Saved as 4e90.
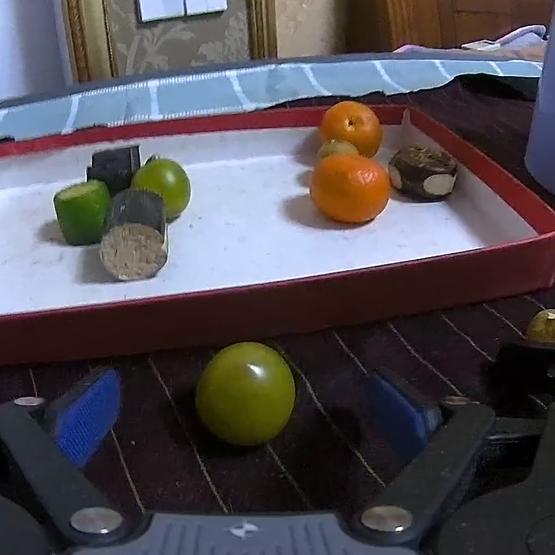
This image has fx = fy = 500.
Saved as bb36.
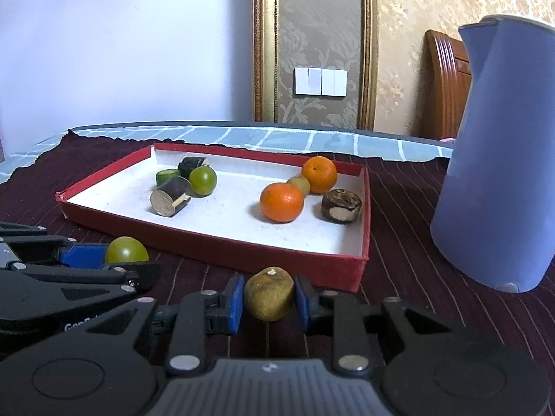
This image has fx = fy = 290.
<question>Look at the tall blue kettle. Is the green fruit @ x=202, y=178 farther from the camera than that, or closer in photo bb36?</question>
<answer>farther</answer>
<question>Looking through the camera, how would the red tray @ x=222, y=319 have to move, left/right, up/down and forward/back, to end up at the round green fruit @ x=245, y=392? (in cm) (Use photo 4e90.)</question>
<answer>right by 0.8, down by 1.8, back by 3.7</answer>
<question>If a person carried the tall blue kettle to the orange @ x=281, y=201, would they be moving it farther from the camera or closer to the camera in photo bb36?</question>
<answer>farther</answer>
